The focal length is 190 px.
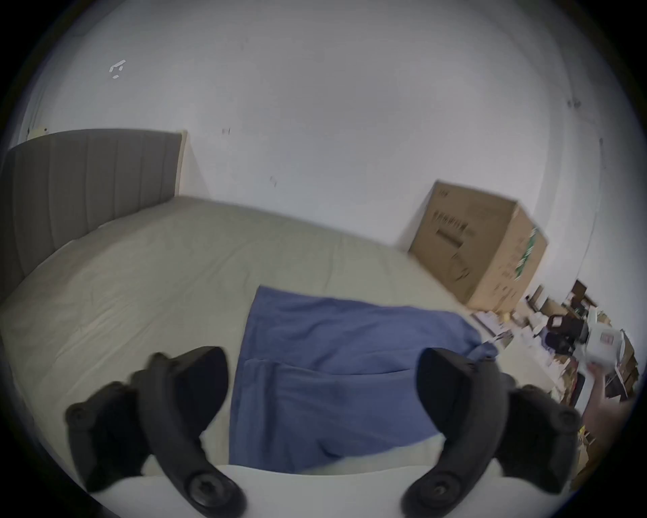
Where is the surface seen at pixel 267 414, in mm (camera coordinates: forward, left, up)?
(181, 71, -194)

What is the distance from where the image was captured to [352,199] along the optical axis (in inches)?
40.80

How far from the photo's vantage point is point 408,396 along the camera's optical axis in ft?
0.807

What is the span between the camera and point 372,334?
38.5 centimetres

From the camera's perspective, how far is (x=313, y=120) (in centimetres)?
82.3

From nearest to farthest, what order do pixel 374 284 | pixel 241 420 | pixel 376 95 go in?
pixel 241 420 → pixel 374 284 → pixel 376 95

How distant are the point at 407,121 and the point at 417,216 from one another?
1.918 feet

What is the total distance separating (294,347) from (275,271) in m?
0.243

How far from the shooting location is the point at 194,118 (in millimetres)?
722

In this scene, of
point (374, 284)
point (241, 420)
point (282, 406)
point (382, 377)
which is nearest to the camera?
point (241, 420)

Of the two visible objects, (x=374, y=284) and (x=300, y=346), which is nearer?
(x=300, y=346)

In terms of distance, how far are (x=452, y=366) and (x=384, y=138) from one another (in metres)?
1.127

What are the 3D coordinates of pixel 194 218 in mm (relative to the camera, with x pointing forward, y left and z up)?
(655, 525, 167)

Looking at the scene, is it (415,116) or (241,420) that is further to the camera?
(415,116)

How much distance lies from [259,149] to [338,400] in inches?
42.40

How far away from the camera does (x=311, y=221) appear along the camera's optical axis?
42.22 inches

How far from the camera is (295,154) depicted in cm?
90.2

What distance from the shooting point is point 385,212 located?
1.083 meters

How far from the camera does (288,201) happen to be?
3.319 feet

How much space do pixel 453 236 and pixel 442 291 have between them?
0.292 m

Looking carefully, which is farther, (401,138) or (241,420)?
(401,138)

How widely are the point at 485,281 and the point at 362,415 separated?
29.13 inches

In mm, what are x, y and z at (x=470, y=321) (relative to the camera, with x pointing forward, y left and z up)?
(567, -560, -234)
